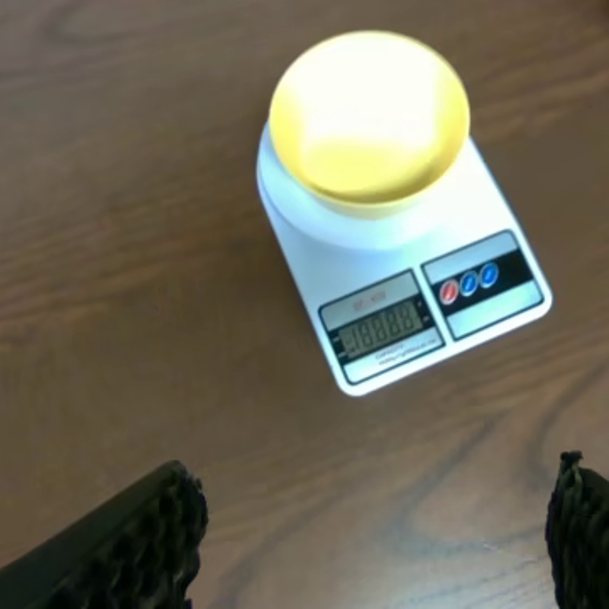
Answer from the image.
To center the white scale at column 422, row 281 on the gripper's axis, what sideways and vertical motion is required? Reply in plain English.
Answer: The sideways and vertical offset from the gripper's axis to the white scale at column 422, row 281 is 28 mm to the right and 73 mm down.
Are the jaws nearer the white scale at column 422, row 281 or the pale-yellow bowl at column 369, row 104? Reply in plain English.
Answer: Closest is the white scale.
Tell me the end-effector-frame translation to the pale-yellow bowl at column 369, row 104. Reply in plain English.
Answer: It's 7 mm to the left, 31 mm up and 316 mm forward in the gripper's frame.
